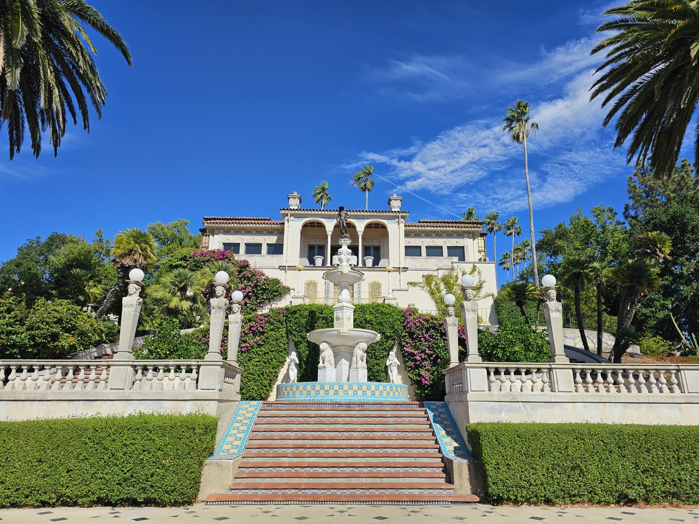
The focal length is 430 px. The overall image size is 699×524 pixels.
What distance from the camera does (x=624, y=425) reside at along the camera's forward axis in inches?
410

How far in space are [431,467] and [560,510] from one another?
9.61 ft

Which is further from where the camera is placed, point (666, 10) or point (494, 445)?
point (666, 10)

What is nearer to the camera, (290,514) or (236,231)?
(290,514)

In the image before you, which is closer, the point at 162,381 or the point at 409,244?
the point at 162,381

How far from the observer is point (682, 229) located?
106 ft

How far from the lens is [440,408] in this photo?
527 inches

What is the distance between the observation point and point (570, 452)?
32.5ft

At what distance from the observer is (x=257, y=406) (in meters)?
13.3

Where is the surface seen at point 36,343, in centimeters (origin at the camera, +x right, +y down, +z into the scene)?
(-1172, 305, 1625)

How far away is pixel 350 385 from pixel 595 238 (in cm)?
3509

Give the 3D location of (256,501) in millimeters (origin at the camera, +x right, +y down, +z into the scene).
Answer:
(-2043, 5237, 9469)

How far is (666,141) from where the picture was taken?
14914 millimetres

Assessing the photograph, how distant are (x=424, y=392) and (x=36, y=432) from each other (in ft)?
50.0

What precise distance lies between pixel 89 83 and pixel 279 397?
1437 centimetres

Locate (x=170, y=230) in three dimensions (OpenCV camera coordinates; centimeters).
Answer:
(-1912, -334, 4641)

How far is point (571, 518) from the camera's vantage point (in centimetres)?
838

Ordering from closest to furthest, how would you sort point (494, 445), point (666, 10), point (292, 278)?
1. point (494, 445)
2. point (666, 10)
3. point (292, 278)

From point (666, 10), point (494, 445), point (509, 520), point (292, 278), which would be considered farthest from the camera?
point (292, 278)

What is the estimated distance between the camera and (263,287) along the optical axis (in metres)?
32.1

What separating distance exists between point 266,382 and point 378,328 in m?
6.09

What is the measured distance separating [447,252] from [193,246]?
88.8 feet

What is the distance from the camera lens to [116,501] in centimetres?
940
